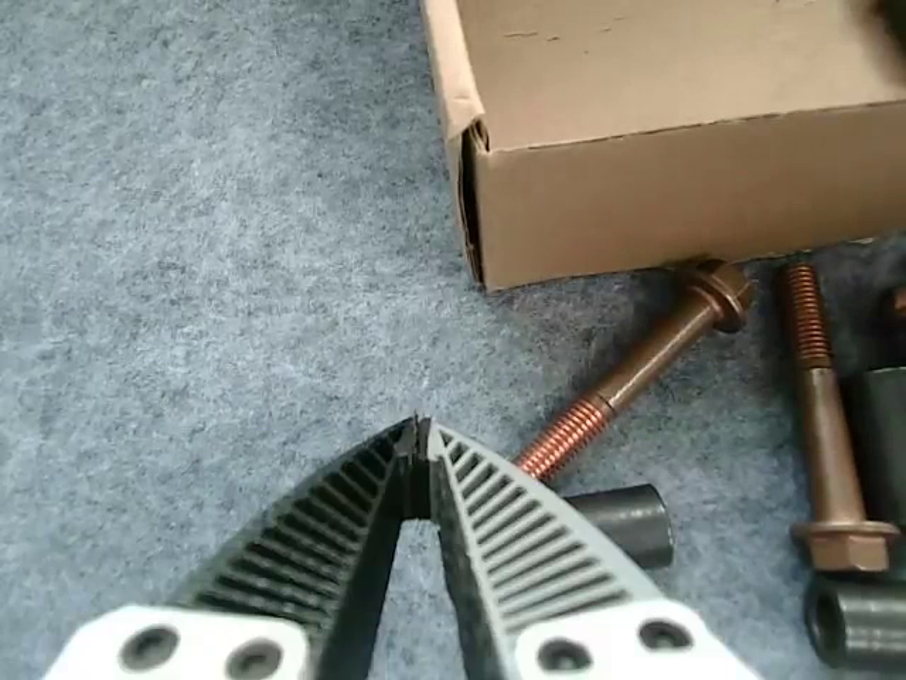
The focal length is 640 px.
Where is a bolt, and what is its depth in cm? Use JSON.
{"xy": [644, 361], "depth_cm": 14.7}
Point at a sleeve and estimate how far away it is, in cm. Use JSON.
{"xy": [857, 624], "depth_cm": 12.1}
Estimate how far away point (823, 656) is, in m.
0.127
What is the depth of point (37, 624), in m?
0.146
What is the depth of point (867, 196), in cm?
13.7
